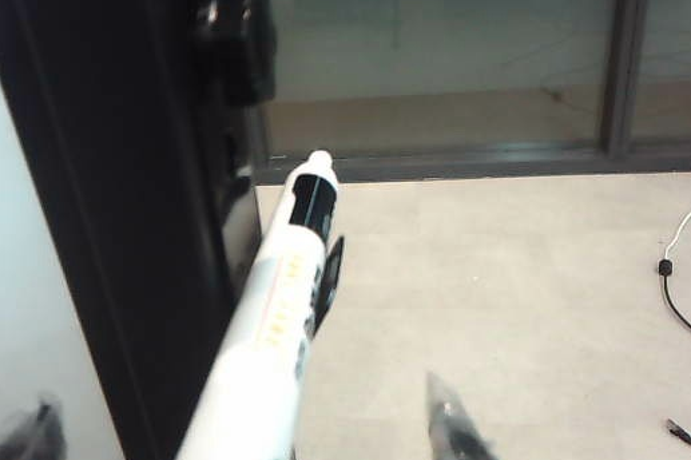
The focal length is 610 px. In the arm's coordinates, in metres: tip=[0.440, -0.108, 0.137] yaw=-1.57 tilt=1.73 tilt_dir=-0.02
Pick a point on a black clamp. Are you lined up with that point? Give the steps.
Black clamp: at (229, 26)
Spot straight below the gripper: (245, 415)
Offset right in the picture ≈ 0.003 m
Offset up in the picture ≈ 0.020 m
Picture right, in the arm's axes = (cos(yaw), sin(yaw)) = (cos(-1.57), sin(-1.57)) = (0.001, -1.000)
Picture up, in the arm's axes = (-sin(yaw), cos(yaw)) = (1.000, 0.001)
Move = offset right × picture right + offset up × picture up = 0.003 × (0.001, -1.000) + 0.020 × (1.000, 0.001) = (0.020, -0.003) m
Target = tip + move = (0.440, -0.108) + (0.020, -0.003) = (0.460, -0.111) m
Distance to move = √(0.020² + (-0.003)²) = 0.02022 m
Lined up (within 0.02 m)? 0.02022 ≥ 0.02, so no
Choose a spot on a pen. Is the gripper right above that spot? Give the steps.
Pen: at (274, 356)
Spot straight below the gripper: (245, 415)
Offset right in the picture ≈ 0.005 m
Offset up in the picture ≈ 0.003 m
Picture right, in the arm's axes = (cos(yaw), sin(yaw)) = (cos(-1.57), sin(-1.57)) = (0.001, -1.000)
Picture up, in the arm's axes = (-sin(yaw), cos(yaw)) = (1.000, 0.001)
Move = offset right × picture right + offset up × picture up = 0.005 × (0.001, -1.000) + 0.003 × (1.000, 0.001) = (0.003, -0.005) m
Target = tip + move = (0.440, -0.108) + (0.003, -0.005) = (0.443, -0.113) m
Distance to move = √(0.003² + (-0.005)²) = 0.006 m
Lined up (within 0.02 m)? 0.006 < 0.02, so yes
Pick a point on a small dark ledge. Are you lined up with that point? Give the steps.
Small dark ledge: at (330, 278)
Spot straight below the gripper: (245, 415)
Offset right in the picture ≈ 0.015 m
Offset up in the picture ≈ 0.032 m
Picture right, in the arm's axes = (cos(yaw), sin(yaw)) = (cos(-1.57), sin(-1.57)) = (0.001, -1.000)
Picture up, in the arm's axes = (-sin(yaw), cos(yaw)) = (1.000, 0.001)
Move = offset right × picture right + offset up × picture up = 0.015 × (0.001, -1.000) + 0.032 × (1.000, 0.001) = (0.032, -0.015) m
Target = tip + move = (0.440, -0.108) + (0.032, -0.015) = (0.472, -0.123) m
Distance to move = √(0.032² + (-0.015)²) = 0.035 m
Lined up (within 0.02 m)? 0.035 ≥ 0.02, so no
